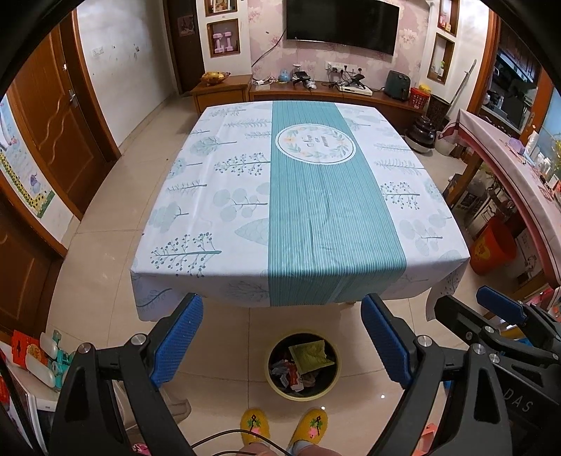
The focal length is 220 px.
Input: Say the depth of the spot at pixel (371, 179). [cm] Use a full sentence.
Output: Relative to the camera, the spot at pixel (371, 179) sits at a depth of 42.6 centimetres.
Input: Is the spot at pixel (197, 406) more remote from the camera than the spot at pixel (409, 114)? (yes/no)
Output: No.
Input: Depth to the spot at pixel (413, 183), please. [cm] Use a full sentence.
Output: In camera coordinates, the spot at pixel (413, 183) has a depth of 42.6 centimetres.
Input: please estimate depth for the spot at pixel (291, 209)
[cm] Use a full sentence.
Output: The camera sees the spot at pixel (291, 209) at a depth of 37.6 centimetres.
